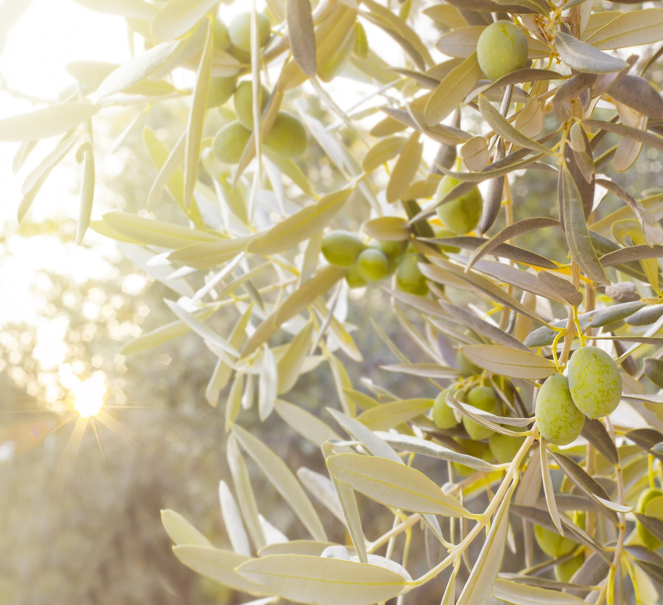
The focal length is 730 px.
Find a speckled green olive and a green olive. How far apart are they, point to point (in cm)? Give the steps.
Speckled green olive: at (594, 382), depth ≈ 23.5 cm
Green olive: at (557, 411), depth ≈ 24.4 cm
Gap across the image ≈ 1.4 cm
Depth gap = 24.4 - 23.5 = 0.9 cm
Distance = √(gap across the image² + depth gap²) = √(1.4² + 0.9²) = 1.7 cm
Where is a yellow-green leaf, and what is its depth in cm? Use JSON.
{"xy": [393, 484], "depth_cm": 25.8}
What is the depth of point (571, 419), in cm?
24.3
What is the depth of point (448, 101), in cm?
26.2
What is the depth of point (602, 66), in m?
0.214
